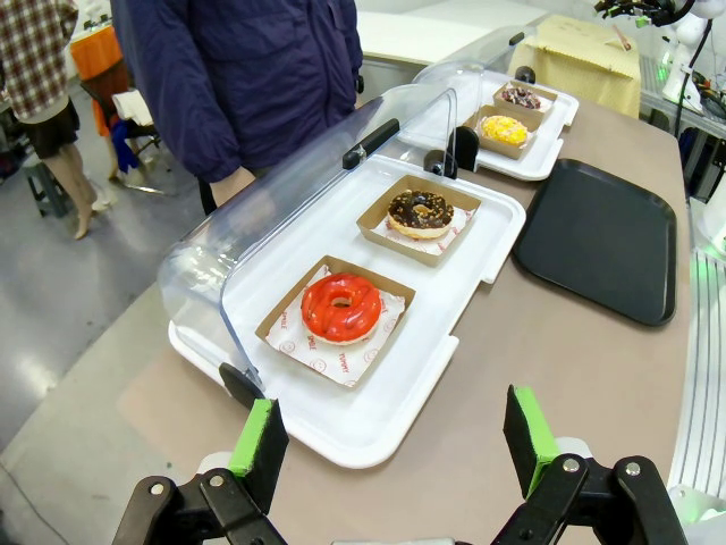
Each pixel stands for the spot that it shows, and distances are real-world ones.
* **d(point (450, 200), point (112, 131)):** 91 in.
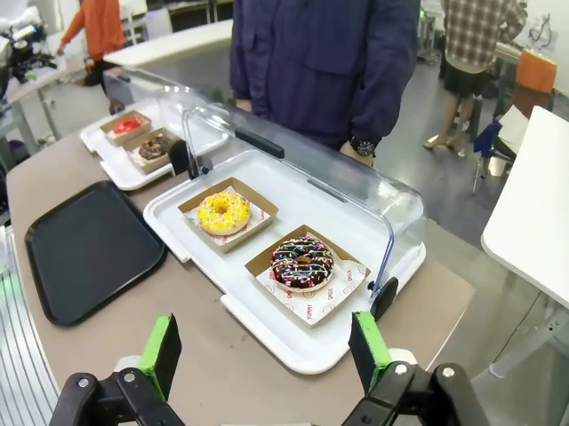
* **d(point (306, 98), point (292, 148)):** 15 in.
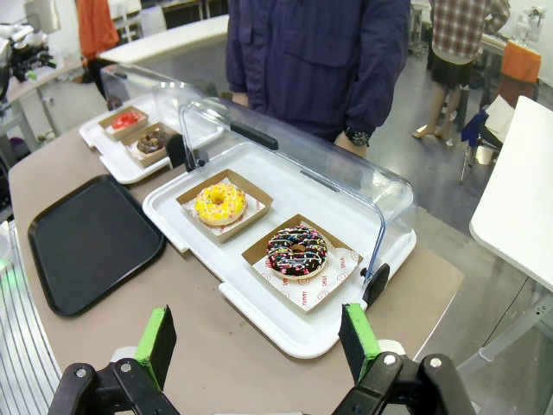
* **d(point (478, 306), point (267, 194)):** 54 in.
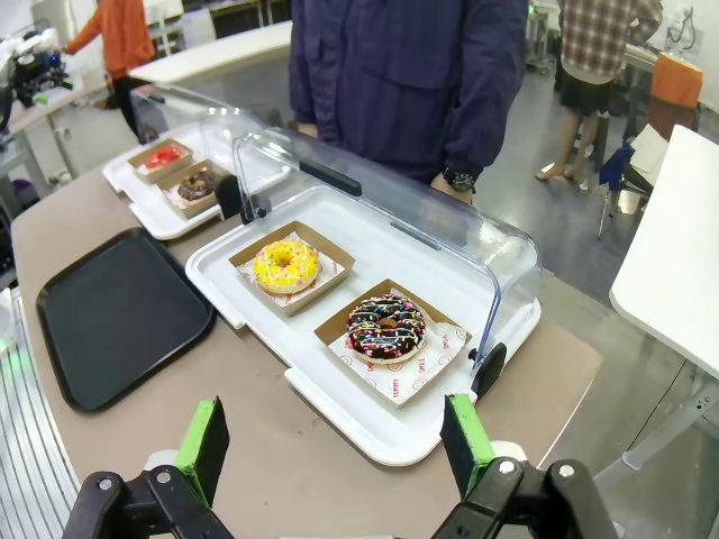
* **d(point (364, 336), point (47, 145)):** 184 in.
